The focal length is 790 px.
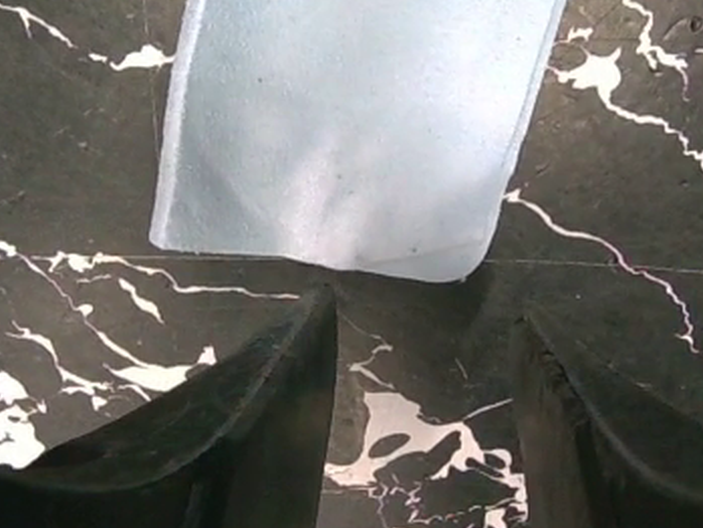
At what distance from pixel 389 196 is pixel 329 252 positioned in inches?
0.67

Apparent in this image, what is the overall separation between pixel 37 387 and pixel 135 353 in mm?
23

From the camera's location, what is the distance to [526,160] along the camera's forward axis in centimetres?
15.4

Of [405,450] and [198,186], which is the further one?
[405,450]

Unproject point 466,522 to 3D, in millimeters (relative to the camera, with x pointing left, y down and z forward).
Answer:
(-28, 62, 193)

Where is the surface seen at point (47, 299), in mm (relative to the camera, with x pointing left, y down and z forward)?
(61, 7, 166)

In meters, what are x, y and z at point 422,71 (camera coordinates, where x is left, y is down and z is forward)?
(-0.013, -0.036, 0.146)

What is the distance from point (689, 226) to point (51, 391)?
139mm

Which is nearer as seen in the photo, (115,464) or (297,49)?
(115,464)

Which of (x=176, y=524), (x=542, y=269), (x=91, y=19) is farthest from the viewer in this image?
(x=542, y=269)

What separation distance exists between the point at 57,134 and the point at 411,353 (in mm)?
83

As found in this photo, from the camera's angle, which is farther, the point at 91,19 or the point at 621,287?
the point at 621,287

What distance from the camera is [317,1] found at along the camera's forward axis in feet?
0.461

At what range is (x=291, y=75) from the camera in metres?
0.146

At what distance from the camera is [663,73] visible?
0.146m

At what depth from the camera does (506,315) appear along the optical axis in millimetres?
169

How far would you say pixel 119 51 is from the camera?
14.5cm

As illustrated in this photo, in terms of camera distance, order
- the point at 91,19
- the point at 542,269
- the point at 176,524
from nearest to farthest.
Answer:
the point at 176,524, the point at 91,19, the point at 542,269

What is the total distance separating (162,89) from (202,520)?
0.097 m

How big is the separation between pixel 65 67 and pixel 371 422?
0.317 feet

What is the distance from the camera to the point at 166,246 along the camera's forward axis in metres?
0.161

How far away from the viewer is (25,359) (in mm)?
172

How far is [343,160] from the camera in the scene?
6.04 inches
